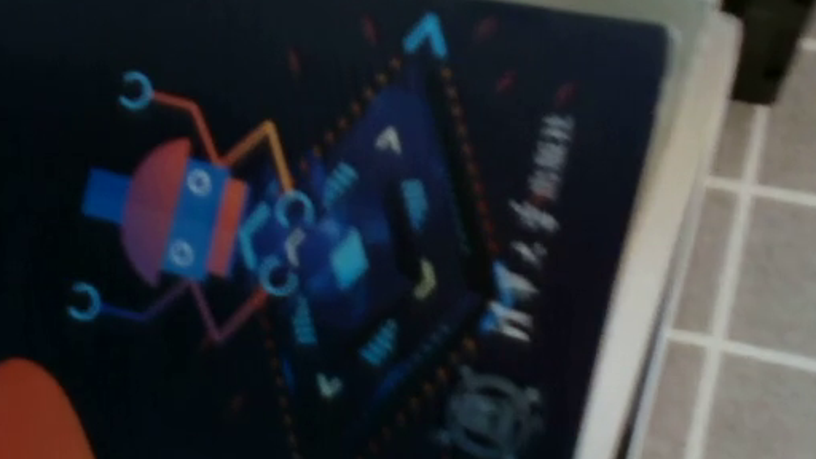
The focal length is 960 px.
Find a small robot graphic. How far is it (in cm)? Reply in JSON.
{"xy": [188, 209], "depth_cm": 16.6}
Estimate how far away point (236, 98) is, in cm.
16.7
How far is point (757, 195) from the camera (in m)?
0.25
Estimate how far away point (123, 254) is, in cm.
16.8
